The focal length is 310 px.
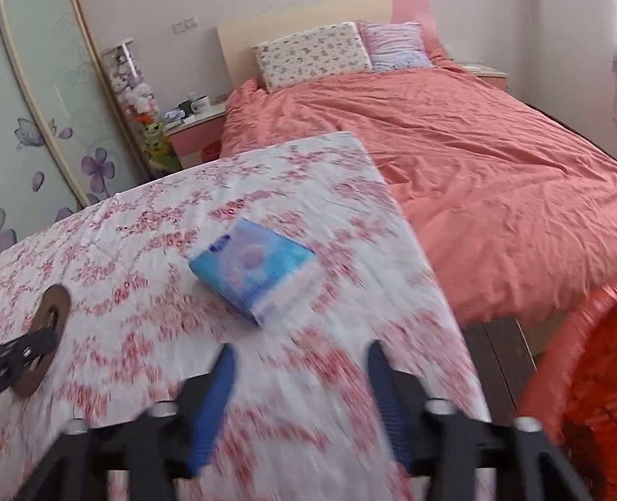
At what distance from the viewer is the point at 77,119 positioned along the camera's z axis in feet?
4.40

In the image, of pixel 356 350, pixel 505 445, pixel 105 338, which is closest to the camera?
pixel 505 445

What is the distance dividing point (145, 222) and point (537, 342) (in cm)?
62.1

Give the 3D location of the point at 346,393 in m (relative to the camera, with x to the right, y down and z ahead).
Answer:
(0.018, 0.066, 0.132)

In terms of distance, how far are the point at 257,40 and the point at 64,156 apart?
4.440 feet

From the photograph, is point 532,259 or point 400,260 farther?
point 532,259

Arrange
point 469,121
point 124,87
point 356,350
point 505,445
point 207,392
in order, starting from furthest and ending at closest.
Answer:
point 124,87 > point 469,121 > point 356,350 > point 207,392 > point 505,445

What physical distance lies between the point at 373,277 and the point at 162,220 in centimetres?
21.4

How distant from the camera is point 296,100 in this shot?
142.7 cm

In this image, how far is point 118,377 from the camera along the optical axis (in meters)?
0.16

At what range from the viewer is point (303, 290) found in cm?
18.4

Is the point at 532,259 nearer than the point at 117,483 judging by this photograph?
No

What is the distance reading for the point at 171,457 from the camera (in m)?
0.06

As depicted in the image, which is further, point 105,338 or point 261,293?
point 105,338

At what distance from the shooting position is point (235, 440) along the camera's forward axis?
0.400ft

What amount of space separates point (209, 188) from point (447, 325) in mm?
263

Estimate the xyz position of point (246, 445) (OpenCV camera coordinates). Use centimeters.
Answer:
(-2.8, 8.9, 12.0)

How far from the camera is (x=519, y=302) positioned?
425 millimetres

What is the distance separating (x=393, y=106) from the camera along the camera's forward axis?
1.19 metres

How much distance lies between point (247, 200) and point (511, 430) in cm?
26.0

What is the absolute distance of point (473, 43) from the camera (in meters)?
1.83

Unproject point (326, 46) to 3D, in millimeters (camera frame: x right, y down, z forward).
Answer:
(118, -1255, 1604)

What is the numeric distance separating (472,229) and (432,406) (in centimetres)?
54.7
